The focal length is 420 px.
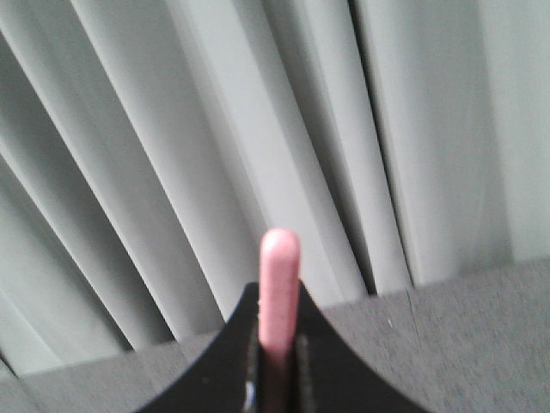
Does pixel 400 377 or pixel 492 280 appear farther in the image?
pixel 492 280

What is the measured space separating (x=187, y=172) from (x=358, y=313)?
252 millimetres

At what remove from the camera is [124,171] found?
1.668 feet

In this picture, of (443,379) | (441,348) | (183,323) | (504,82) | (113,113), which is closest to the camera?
(443,379)

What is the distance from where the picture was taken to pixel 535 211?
470 millimetres

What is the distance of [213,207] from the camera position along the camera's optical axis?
0.506 m

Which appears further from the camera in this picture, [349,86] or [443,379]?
[349,86]

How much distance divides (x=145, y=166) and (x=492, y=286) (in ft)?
1.337

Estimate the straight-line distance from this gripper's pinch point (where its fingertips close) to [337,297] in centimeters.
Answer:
41.0

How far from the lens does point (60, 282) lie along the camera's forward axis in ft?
1.858

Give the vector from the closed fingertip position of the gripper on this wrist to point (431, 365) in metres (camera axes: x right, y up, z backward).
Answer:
(0.139, -0.118, -0.263)

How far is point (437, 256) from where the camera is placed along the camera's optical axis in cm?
47.3

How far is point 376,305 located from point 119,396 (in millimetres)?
322

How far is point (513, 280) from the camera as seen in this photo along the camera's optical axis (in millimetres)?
435

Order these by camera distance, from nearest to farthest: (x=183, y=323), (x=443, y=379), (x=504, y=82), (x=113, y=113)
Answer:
(x=443, y=379), (x=504, y=82), (x=113, y=113), (x=183, y=323)

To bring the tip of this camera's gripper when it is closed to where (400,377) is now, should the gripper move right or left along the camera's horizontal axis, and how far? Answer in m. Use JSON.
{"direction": "right", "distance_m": 0.112}

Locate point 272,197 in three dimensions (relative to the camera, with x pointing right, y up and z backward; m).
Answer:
(0.001, -0.001, -0.484)

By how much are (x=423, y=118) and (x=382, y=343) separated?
0.228 meters

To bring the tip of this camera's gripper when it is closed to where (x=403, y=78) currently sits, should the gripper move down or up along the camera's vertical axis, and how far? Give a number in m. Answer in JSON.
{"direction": "up", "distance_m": 0.143}

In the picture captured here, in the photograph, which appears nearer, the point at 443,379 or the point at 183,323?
the point at 443,379

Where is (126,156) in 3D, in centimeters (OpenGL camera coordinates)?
(-17.3, 4.8, -50.5)

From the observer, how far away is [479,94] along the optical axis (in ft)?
1.422

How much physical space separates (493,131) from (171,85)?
34.4 centimetres

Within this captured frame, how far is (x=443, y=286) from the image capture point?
46.8 centimetres

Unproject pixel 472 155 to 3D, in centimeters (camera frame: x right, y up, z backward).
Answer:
(21.2, 4.4, -45.2)

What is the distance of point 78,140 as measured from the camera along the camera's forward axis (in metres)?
0.482

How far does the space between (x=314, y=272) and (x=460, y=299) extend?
0.524 ft
